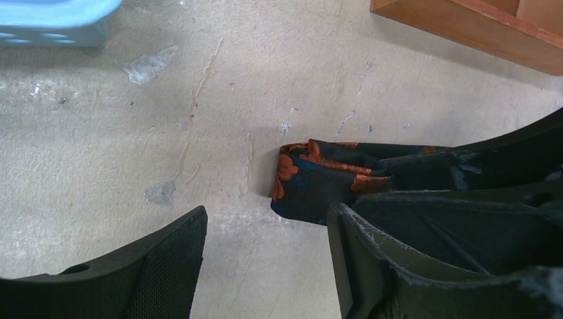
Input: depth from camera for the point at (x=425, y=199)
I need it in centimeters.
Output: 13.8 centimeters
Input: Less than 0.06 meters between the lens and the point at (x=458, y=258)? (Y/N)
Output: N
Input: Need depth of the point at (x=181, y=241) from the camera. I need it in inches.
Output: 4.3 inches
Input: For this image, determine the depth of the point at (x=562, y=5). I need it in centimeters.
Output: 24.4 centimeters
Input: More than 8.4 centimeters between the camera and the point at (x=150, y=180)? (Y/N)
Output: Y
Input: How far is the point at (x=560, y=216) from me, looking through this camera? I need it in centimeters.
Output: 10.5 centimeters
